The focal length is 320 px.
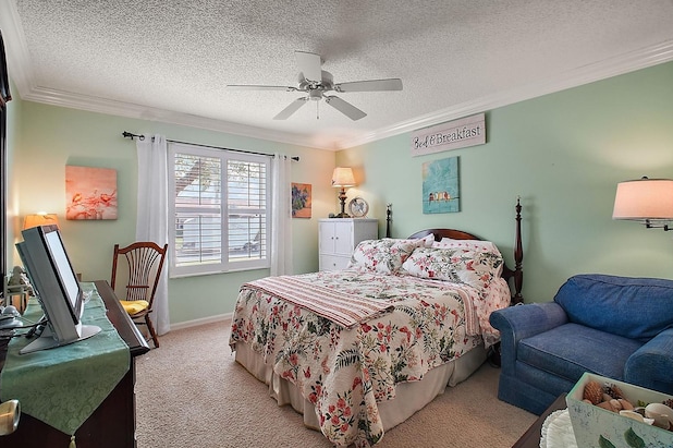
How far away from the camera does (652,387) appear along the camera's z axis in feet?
5.23

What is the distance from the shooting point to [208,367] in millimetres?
2838

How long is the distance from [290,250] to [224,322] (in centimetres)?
127

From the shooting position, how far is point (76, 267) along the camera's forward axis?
3252 millimetres

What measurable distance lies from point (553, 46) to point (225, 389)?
11.6 feet

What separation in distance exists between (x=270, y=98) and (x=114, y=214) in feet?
6.74

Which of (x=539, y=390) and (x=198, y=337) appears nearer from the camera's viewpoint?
(x=539, y=390)

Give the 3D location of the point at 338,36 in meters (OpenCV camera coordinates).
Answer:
(0.01, -1.29, 2.22)

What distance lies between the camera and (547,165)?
3.01 metres

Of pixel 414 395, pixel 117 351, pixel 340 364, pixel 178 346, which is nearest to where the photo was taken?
pixel 117 351

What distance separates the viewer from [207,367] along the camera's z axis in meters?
2.84

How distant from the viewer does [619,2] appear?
6.29 feet

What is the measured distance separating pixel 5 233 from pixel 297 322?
1.98 meters

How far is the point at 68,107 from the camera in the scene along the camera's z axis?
3.20m

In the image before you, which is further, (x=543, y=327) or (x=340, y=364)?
(x=543, y=327)

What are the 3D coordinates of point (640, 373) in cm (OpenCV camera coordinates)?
(151, 74, 163)

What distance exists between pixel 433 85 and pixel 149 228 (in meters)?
3.33

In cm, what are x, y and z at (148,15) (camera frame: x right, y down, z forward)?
(-117, -129, 199)

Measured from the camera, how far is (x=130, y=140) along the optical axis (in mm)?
3558

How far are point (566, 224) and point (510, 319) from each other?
4.06 feet

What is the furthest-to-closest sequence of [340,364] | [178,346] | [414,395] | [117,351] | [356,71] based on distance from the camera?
[178,346] > [356,71] > [414,395] > [340,364] > [117,351]

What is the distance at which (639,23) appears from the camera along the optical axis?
2130mm
